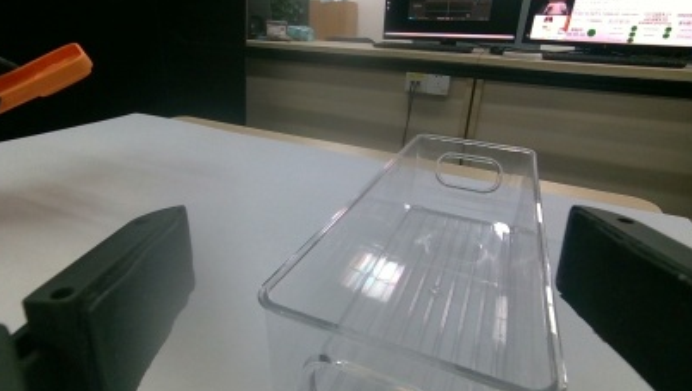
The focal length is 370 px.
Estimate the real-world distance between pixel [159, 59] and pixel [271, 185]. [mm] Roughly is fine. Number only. 1391
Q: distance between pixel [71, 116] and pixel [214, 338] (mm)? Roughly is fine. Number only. 1431
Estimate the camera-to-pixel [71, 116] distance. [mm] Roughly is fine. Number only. 1277
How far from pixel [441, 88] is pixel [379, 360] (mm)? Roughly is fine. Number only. 1447
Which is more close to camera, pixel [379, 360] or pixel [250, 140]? pixel [379, 360]
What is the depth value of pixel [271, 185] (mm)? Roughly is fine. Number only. 406
